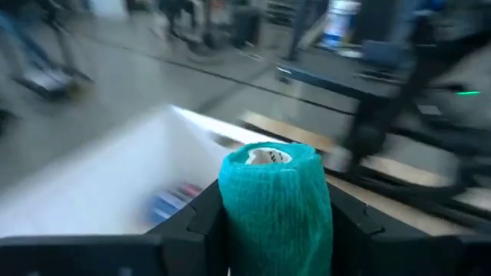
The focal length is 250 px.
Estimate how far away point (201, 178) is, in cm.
54.2
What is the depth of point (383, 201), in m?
0.632
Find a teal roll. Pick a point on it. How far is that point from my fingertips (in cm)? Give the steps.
Where the fingertips would meet: pixel (270, 183), depth ≈ 11.0 cm
Teal roll: pixel (271, 177), depth ≈ 6.5 cm
Forward = object depth - fingertip depth = 6.5 - 11.0 = -4.5 cm
Right of the fingertips ≈ -0.4 cm
Down from the fingertips ≈ -0.9 cm
Distance = √(forward² + right² + down²) = √((-4.5)² + (-0.4)² + (-0.9)²) = 4.6 cm
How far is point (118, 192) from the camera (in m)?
0.427
